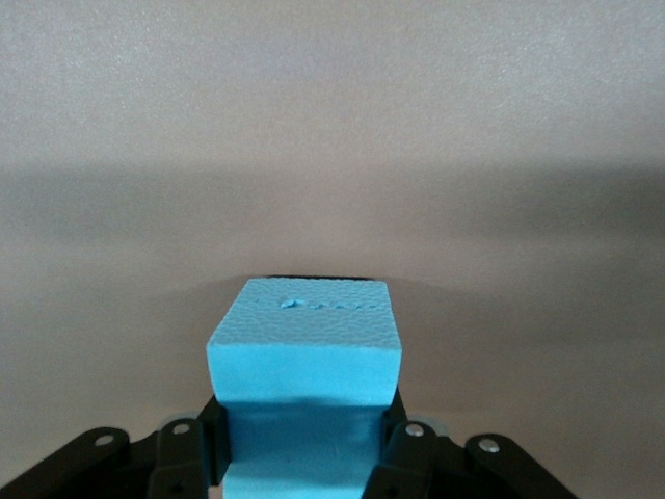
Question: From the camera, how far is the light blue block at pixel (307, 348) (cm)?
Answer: 11.9

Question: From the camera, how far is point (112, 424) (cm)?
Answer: 20.9

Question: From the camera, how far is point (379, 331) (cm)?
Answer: 13.0

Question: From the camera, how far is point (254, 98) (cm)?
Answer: 16.0

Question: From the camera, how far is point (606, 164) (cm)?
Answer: 16.5

